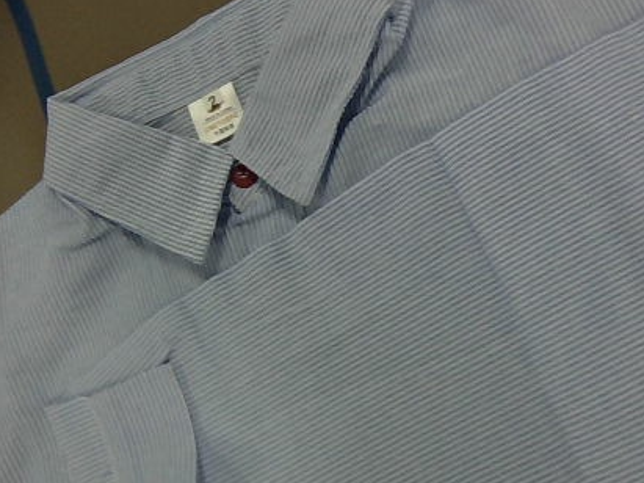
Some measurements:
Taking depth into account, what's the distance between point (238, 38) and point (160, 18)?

0.049 m

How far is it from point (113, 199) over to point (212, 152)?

0.054 m

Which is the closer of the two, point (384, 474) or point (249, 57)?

Point (384, 474)

